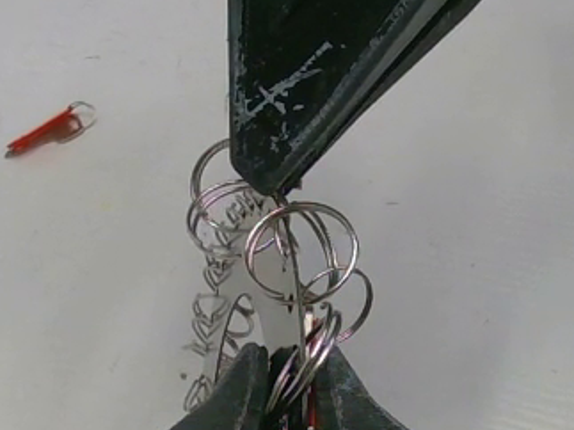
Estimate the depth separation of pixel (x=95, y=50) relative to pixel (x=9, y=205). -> approximately 9.2 cm
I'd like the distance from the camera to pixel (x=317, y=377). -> approximately 12.3 cm
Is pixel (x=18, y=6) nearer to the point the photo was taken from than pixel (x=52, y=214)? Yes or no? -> no
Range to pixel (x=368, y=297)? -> approximately 33.2 cm
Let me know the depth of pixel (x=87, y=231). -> approximately 39.5 cm
